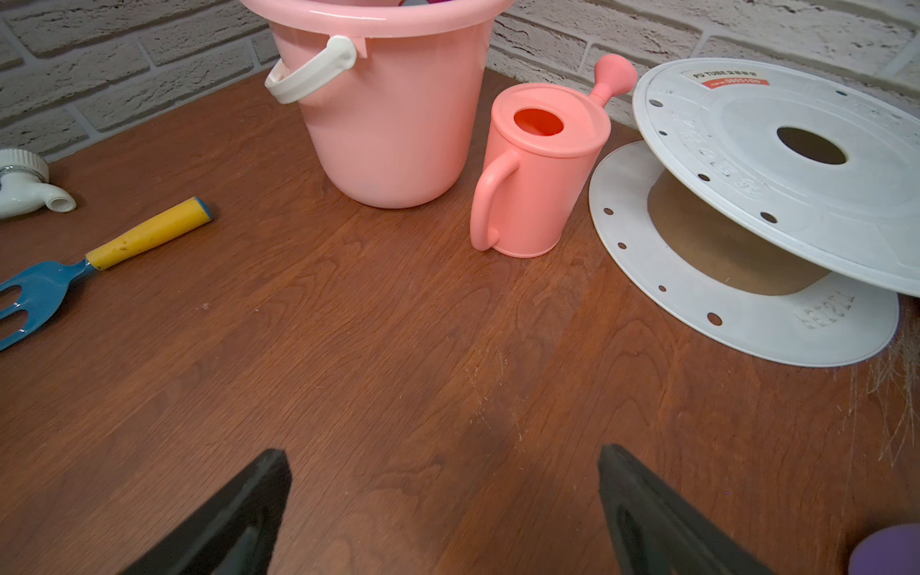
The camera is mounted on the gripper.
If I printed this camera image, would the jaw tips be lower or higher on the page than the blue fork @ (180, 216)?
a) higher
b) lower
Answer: b
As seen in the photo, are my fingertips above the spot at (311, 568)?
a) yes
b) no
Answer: a
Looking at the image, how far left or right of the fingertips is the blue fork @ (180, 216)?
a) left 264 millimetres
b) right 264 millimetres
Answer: a
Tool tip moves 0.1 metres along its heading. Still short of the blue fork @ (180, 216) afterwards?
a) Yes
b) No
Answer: a
